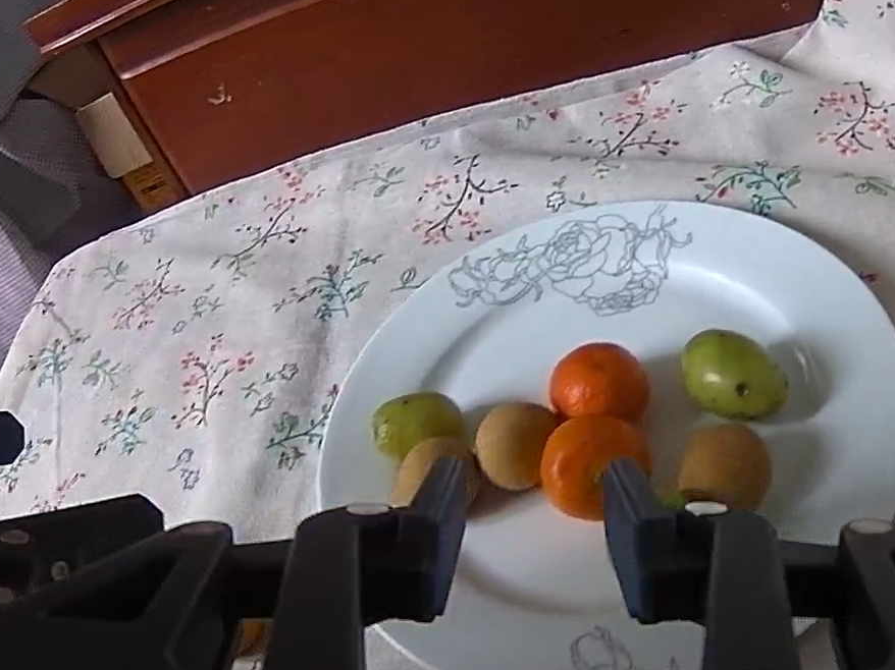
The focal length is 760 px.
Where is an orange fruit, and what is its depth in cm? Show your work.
Location: (580, 447)
Edges: (551, 501), (630, 424)
Size in pixels = √((630 − 551)² + (501 − 424)²) = 110 px
Real size ≈ 3.3 cm
Depth = focal length × real size / size in pixels = 760 × 3.3 / 110 = 22.8 cm
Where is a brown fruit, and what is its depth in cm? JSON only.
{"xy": [728, 460], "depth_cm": 20.6}
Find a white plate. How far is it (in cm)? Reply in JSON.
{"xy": [642, 277], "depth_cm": 30.0}
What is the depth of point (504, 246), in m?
0.32
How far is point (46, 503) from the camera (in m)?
0.31
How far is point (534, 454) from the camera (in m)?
0.23
